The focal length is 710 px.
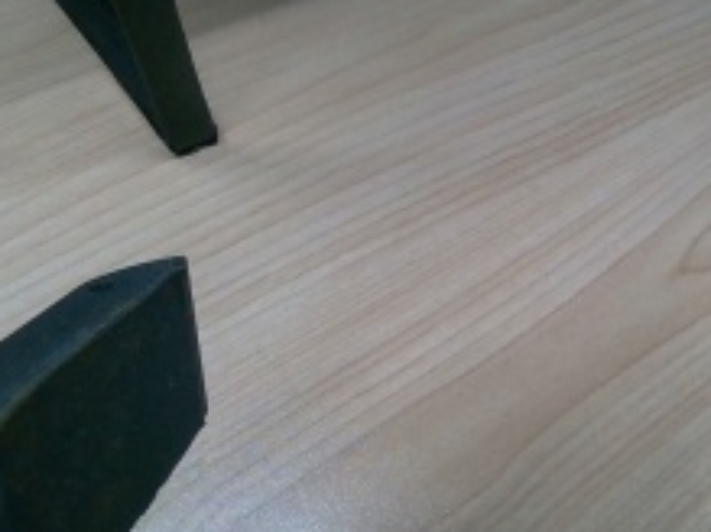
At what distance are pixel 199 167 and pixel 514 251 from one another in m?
0.091

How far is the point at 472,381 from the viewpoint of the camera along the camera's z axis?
14.8cm

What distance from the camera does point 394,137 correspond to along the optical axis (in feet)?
0.670

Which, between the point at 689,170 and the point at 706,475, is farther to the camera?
the point at 689,170

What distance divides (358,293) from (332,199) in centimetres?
3.3

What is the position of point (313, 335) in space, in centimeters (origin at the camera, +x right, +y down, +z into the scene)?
(-0.9, 1.6, 16.3)

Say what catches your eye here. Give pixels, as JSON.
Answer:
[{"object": "shelf rack", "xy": [144, 34]}]

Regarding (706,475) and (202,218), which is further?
(202,218)

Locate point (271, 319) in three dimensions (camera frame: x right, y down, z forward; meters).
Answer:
(-0.019, 0.012, 0.167)

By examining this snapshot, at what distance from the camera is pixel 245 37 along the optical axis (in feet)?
0.811

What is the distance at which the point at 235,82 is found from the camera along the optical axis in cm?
22.9

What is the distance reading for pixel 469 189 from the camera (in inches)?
7.34

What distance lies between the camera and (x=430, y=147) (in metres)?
0.200

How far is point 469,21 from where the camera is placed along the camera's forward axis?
0.239 m

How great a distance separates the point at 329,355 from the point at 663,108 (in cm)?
12.4

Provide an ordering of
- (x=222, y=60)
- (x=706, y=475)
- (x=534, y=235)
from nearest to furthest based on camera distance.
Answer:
(x=706, y=475), (x=534, y=235), (x=222, y=60)

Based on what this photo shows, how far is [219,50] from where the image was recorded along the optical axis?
242 mm

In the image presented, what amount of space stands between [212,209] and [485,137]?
0.078 meters
